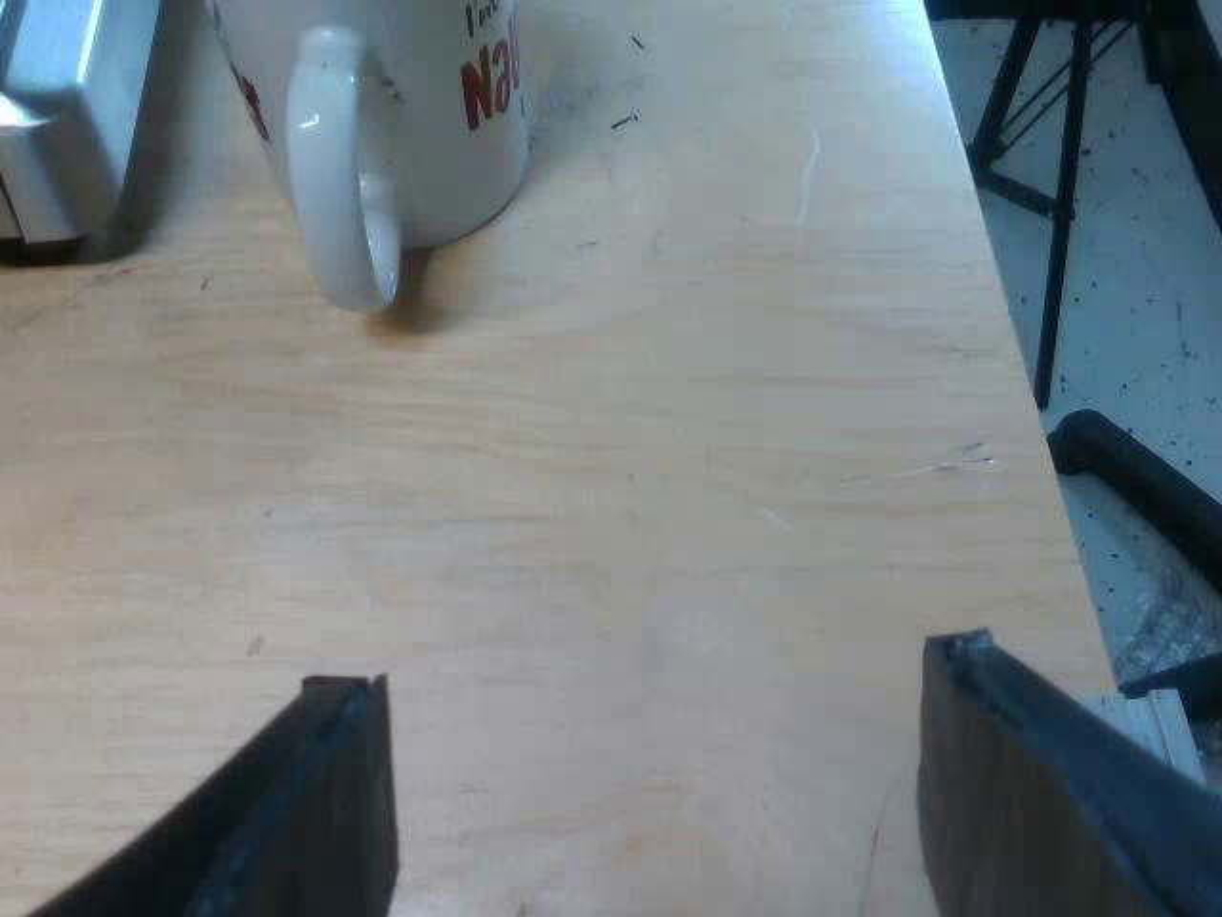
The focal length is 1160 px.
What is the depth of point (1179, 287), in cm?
130.0
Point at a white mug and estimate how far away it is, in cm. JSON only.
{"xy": [388, 109], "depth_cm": 30.5}
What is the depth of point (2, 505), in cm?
31.5
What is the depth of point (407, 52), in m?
0.29
